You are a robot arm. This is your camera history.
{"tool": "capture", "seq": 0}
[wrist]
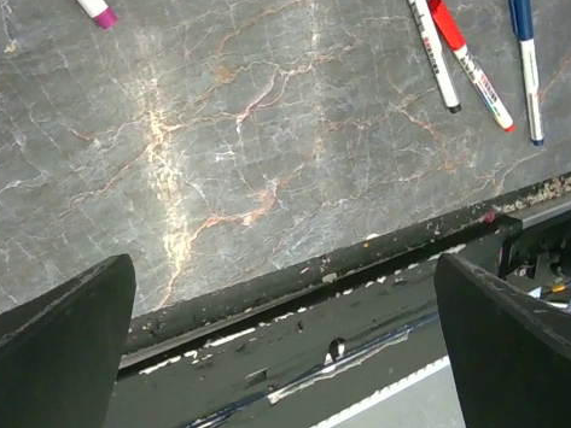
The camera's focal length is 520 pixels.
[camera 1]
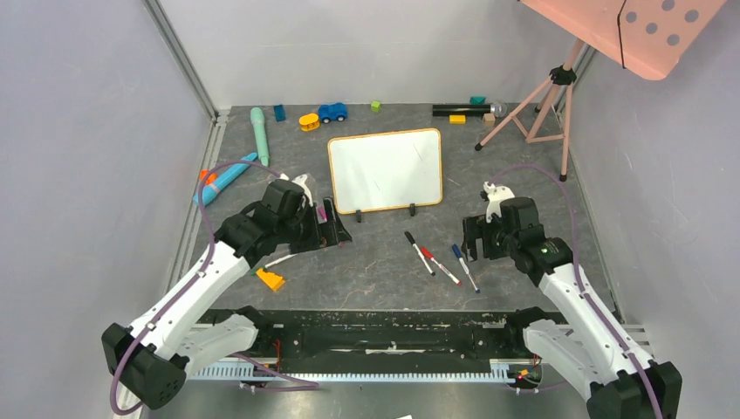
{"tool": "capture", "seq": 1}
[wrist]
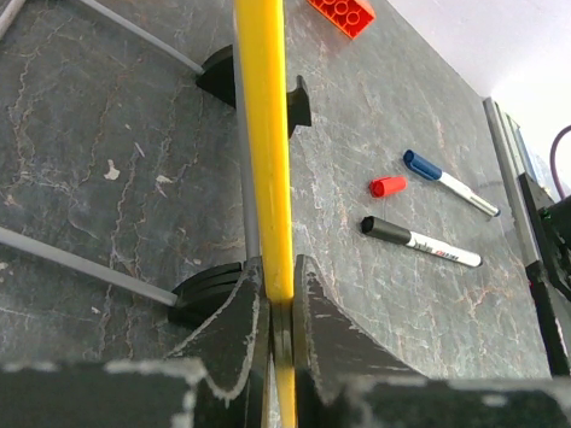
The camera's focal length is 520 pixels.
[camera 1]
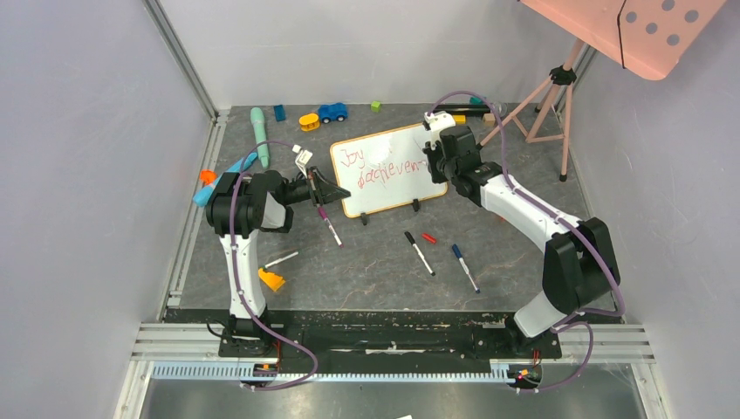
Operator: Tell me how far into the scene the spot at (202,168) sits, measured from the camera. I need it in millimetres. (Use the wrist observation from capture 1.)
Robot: 259 mm
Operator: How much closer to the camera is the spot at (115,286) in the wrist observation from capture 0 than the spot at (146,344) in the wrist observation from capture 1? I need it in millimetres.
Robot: 56 mm
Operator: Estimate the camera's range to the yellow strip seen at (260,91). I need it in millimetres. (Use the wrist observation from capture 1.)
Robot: 72 mm
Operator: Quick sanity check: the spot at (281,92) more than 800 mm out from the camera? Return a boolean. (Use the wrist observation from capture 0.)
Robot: False
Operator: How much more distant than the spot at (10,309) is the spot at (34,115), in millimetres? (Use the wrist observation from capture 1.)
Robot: 45 mm
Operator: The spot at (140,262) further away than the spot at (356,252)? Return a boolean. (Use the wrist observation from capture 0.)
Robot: False
